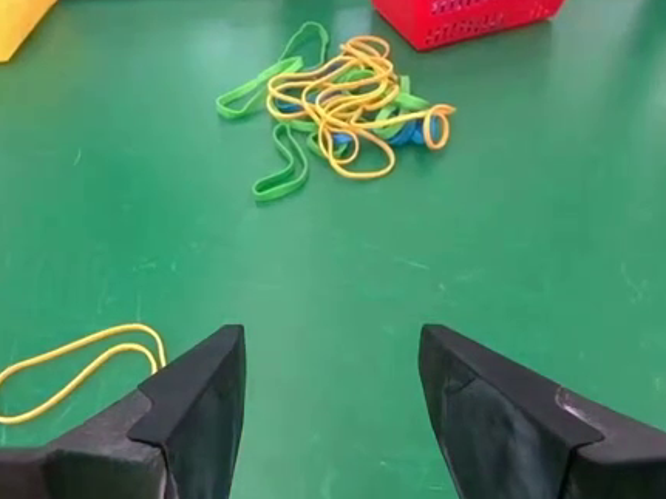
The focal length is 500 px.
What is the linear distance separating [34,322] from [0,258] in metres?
0.059

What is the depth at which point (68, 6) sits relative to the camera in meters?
0.488

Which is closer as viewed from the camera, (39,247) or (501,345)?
(501,345)

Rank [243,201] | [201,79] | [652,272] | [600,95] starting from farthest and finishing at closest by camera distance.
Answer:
[201,79]
[600,95]
[243,201]
[652,272]

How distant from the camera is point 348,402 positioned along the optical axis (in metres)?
0.219

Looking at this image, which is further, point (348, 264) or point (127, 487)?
point (348, 264)

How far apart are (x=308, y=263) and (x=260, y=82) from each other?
17.4cm

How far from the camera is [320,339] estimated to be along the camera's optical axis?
23.9cm

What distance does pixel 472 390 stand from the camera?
8.3 cm

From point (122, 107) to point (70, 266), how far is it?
0.155 metres

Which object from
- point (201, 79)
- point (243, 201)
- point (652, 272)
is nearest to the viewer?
point (652, 272)

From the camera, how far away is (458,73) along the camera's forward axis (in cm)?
38.3

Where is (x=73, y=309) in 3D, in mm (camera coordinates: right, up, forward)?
(-137, -32, 252)

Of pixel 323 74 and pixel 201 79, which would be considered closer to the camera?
pixel 323 74

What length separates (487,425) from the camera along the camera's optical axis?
0.079m

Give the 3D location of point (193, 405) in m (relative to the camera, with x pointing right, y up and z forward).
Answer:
(-0.019, -0.022, 0.067)

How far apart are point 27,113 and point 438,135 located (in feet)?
1.015

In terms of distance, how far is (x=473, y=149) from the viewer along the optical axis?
327 mm

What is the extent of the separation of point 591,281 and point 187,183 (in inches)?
9.22

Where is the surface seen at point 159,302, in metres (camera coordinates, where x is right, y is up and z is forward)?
(-0.091, -0.028, 0.255)

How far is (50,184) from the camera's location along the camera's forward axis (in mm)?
316

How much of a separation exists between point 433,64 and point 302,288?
0.753ft

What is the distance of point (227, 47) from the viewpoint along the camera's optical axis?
1.385 feet
